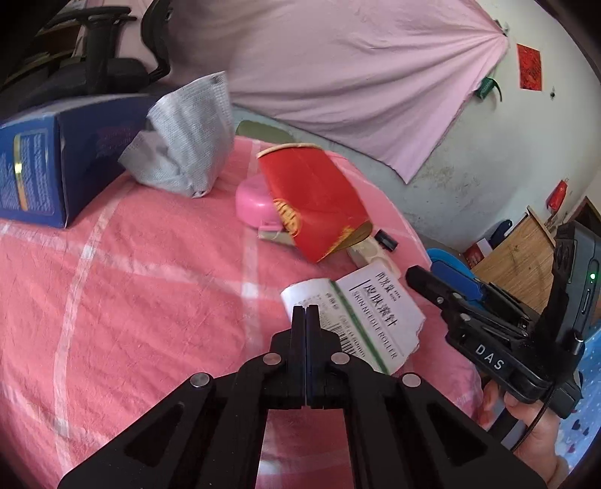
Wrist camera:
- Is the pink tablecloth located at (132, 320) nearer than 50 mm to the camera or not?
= no
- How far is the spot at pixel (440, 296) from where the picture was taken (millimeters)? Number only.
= 145
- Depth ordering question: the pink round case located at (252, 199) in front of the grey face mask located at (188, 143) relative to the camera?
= no
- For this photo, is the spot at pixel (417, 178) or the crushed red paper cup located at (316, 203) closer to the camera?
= crushed red paper cup located at (316, 203)
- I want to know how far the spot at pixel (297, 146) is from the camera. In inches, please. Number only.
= 6.5
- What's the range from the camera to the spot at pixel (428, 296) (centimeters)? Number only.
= 15.7
